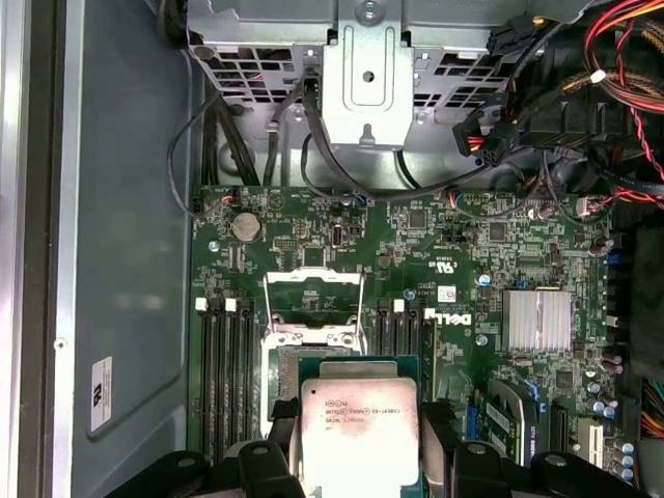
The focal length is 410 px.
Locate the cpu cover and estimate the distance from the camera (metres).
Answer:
[312, 283], 0.296 metres

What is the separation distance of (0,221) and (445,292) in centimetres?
34.9

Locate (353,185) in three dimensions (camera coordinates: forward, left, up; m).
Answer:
(0.257, -0.013, 0.043)

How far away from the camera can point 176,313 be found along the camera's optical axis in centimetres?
27.8

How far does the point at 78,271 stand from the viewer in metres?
0.151

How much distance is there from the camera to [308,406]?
146 mm

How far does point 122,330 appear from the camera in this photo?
0.204 m

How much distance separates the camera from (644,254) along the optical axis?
26.2 cm

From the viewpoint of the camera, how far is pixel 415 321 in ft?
0.963

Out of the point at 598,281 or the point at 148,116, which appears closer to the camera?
the point at 148,116

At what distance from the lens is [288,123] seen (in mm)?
312

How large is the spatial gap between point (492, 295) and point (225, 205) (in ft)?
0.669

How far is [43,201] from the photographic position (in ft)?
0.484

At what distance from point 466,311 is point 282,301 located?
0.437 ft

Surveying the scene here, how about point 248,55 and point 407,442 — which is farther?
point 248,55

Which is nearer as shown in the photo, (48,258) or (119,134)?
(48,258)

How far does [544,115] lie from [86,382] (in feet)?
0.856

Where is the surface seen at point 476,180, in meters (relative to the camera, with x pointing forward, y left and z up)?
(0.309, -0.109, 0.056)
